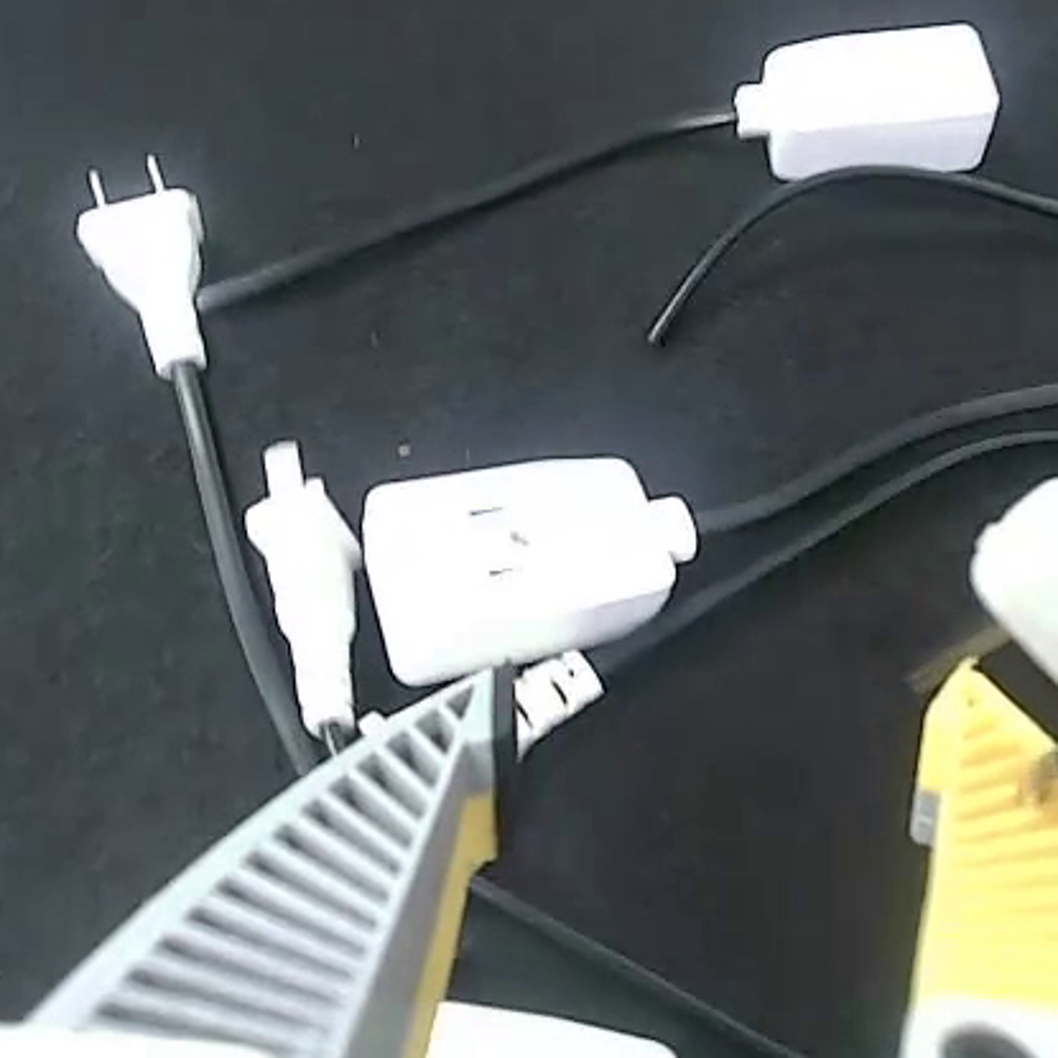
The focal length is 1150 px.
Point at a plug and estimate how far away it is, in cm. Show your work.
Position in the image: (891, 95)
Edges: (738, 110), (997, 95)
Size in pixels = √((997 - 738)² + (110 - 95)²) = 259 px
Physical size ≈ 5.7 cm
Distance from the camera = focal length · physical size / size in pixels = 1150 · 5.7 / 259 = 25.3 cm
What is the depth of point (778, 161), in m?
0.261
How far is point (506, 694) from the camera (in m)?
0.123
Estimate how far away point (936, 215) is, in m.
0.259
